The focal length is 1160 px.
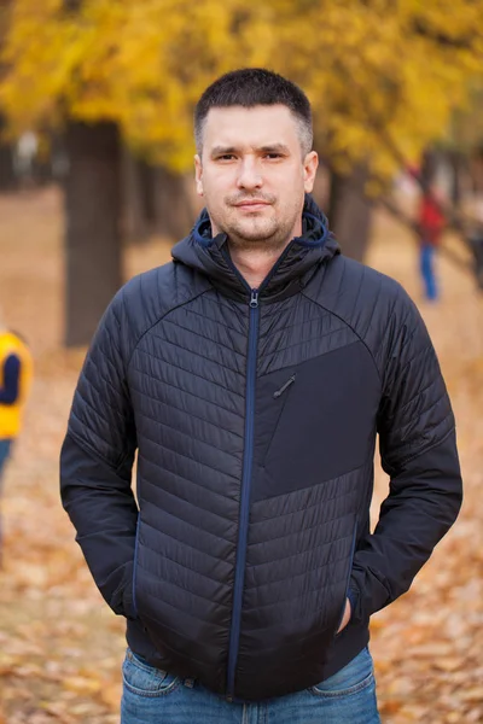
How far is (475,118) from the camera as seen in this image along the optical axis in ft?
105

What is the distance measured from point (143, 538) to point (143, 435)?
0.79ft

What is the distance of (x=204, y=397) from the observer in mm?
2641

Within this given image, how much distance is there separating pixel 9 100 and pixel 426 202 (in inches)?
372

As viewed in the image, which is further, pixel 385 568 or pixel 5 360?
pixel 5 360

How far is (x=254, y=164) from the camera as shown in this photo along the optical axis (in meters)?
2.67

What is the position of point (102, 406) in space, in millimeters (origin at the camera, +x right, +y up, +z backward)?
(-336, -106, -2779)

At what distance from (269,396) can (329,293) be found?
0.29m

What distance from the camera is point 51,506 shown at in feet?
30.5

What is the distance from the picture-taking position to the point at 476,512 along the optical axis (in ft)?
26.7

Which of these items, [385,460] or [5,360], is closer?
[385,460]

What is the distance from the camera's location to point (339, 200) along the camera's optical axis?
52.9ft

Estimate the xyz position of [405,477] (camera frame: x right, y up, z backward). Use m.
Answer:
(0.39, -0.28, -2.77)

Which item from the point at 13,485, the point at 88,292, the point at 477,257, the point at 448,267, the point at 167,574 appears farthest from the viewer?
the point at 448,267

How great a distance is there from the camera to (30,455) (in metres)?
11.0

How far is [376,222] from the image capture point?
4212 cm

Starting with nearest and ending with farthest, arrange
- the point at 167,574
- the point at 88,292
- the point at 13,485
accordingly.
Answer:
the point at 167,574 → the point at 13,485 → the point at 88,292

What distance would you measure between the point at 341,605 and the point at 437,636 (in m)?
3.65

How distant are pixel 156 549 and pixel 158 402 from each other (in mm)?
338

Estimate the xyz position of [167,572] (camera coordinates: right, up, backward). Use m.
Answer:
(-0.17, -0.48, -2.62)

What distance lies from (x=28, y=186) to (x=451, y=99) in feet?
165

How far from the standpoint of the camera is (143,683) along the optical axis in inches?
108
